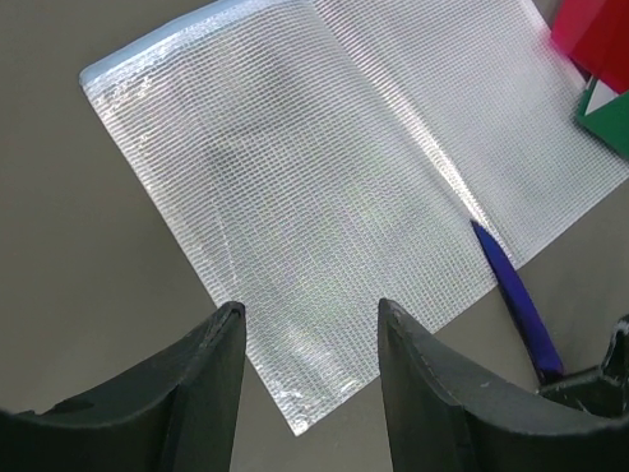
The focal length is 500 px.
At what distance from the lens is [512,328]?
330mm

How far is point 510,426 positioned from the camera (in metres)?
0.058

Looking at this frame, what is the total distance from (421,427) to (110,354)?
217mm

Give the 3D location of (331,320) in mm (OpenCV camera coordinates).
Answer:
(10, 51, 298)

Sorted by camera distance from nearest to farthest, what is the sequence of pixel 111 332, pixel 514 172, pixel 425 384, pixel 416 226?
pixel 425 384 < pixel 111 332 < pixel 416 226 < pixel 514 172

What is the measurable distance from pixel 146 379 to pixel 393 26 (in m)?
0.319

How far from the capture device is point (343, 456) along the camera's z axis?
0.286 m

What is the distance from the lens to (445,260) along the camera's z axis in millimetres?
325

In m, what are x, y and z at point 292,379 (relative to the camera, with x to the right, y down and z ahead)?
(-0.013, 0.083, 0.285)

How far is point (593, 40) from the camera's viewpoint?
0.383m

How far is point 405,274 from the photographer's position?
1.036 feet

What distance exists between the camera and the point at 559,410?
0.237 feet

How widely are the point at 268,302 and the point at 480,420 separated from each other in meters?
0.232

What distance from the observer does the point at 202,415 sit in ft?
0.305

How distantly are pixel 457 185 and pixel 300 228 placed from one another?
0.114 meters

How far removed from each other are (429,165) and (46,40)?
24.4cm

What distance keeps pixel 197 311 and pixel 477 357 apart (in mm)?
179

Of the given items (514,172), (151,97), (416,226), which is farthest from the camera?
(514,172)

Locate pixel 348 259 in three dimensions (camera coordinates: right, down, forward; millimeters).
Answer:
(21, 15, 307)

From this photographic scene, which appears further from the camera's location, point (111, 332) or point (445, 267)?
point (445, 267)

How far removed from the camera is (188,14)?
29.7 cm

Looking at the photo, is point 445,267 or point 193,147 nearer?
point 193,147
